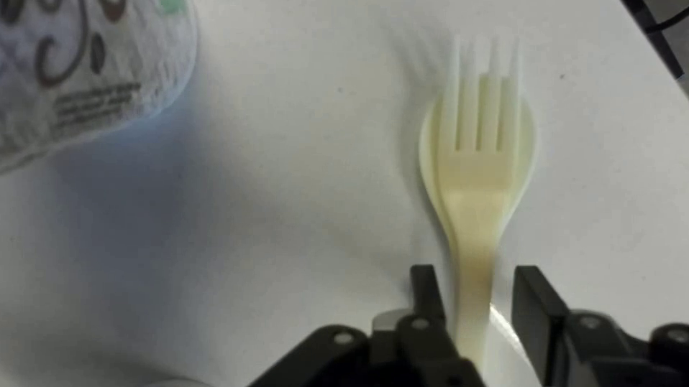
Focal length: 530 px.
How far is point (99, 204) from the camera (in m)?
0.177
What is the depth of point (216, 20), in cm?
16.1
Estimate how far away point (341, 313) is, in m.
0.186
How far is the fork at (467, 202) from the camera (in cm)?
17.2
